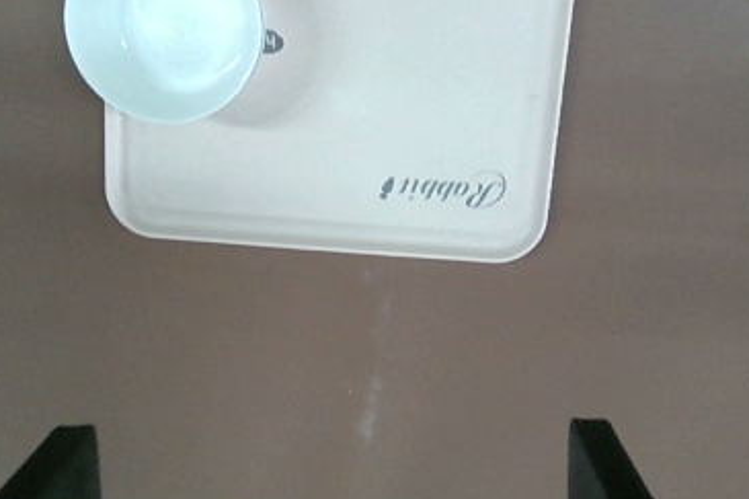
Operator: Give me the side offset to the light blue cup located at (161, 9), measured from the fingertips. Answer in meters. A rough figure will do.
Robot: About 0.14 m to the left, I think.
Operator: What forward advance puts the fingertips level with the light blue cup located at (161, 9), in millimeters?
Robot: 361 mm more.
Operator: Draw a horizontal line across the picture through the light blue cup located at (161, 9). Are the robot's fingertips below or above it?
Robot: The robot's fingertips appear below the light blue cup located at (161, 9) in the picture.
